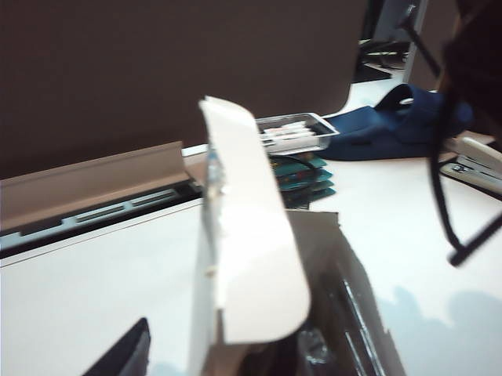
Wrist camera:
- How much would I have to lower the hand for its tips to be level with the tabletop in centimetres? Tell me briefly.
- I'd estimate 22.2 centimetres.
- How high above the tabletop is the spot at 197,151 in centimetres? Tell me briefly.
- It's 0.0 centimetres up.
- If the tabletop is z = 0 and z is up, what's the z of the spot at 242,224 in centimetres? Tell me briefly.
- Its height is 24.8 centimetres.
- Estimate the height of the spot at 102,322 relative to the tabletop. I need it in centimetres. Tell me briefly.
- Its height is 0.0 centimetres.
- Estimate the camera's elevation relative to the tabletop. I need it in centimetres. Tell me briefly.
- The camera is at 30.5 centimetres.
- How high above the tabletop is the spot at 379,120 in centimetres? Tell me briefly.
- It's 6.7 centimetres up.
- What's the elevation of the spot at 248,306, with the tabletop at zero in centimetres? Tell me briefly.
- It's 24.5 centimetres up.
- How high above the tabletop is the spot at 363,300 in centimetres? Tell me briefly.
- Its height is 16.1 centimetres.
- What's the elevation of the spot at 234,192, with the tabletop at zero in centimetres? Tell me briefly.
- It's 25.0 centimetres up.
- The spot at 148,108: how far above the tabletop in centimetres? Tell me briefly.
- It's 10.6 centimetres up.
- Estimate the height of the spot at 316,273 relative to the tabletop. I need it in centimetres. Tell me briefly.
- It's 14.0 centimetres up.
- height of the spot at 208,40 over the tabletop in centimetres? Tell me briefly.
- Its height is 20.1 centimetres.
